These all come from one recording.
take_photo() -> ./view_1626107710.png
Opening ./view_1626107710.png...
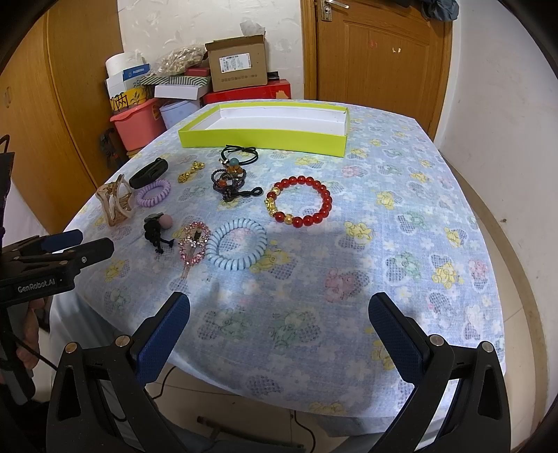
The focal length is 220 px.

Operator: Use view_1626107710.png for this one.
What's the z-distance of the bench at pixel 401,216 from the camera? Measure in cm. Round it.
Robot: 20 centimeters
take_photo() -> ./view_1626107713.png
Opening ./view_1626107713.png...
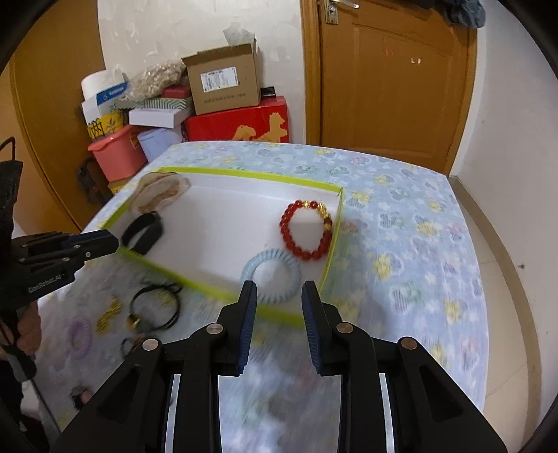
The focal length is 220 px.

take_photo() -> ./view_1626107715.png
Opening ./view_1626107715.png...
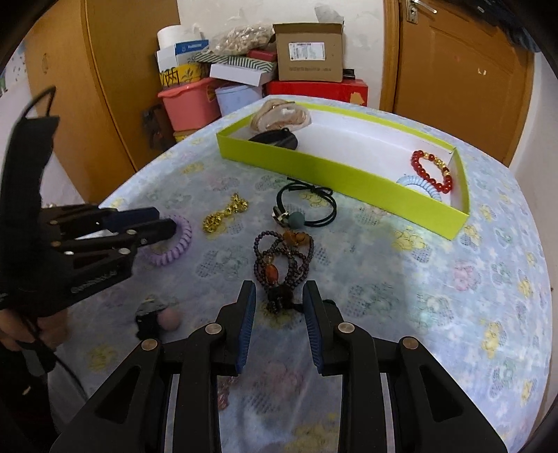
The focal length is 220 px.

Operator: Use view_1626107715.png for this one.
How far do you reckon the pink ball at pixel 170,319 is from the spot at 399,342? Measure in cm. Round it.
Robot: 13 centimeters
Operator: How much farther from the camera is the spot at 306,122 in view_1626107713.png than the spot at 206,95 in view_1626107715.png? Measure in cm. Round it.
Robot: 17 centimeters
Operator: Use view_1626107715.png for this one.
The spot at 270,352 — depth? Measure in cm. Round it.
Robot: 11 centimeters
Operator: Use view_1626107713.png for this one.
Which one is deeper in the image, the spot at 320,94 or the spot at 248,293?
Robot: The spot at 320,94
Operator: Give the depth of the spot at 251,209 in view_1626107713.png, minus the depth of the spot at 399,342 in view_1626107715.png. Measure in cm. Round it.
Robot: 19 centimeters
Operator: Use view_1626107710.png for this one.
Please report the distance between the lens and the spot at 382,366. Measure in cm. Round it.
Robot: 11 centimeters
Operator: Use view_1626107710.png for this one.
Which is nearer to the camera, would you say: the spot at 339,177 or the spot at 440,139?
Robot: The spot at 339,177
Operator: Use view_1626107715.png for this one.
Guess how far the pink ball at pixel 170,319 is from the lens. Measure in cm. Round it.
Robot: 12 centimeters
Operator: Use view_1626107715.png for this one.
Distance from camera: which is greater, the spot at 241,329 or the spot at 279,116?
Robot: The spot at 279,116
